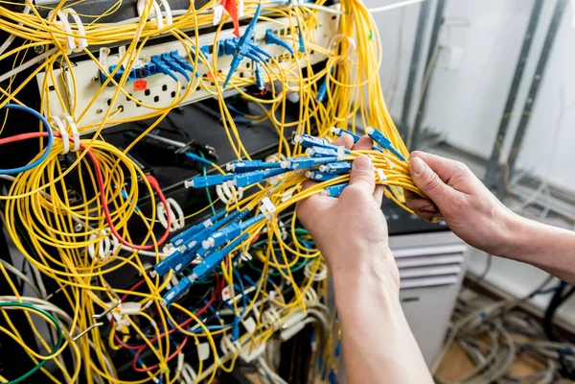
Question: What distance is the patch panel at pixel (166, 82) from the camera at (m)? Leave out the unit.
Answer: 1.108

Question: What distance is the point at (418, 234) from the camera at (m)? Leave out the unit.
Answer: 1.549

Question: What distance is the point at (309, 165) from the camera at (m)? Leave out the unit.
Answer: 1.005

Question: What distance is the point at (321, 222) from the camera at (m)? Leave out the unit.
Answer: 0.991

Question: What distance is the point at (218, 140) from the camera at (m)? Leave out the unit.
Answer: 1.355

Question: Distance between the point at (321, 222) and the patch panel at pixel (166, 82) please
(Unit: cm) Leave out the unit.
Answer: 32.7

